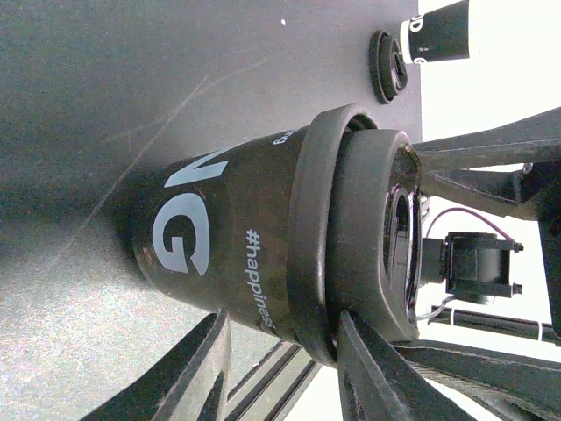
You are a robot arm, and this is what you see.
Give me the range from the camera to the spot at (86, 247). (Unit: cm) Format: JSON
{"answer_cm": 13.2}

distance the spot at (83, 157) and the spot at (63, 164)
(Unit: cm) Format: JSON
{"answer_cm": 0.8}

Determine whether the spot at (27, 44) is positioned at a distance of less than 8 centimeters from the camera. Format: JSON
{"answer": false}

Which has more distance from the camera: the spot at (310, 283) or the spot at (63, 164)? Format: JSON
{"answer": "spot at (63, 164)"}

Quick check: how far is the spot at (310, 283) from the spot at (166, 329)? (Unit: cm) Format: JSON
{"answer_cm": 10.8}

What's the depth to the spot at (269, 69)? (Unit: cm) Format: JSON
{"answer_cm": 23.2}

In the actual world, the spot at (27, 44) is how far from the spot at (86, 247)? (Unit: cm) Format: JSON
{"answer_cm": 7.3}

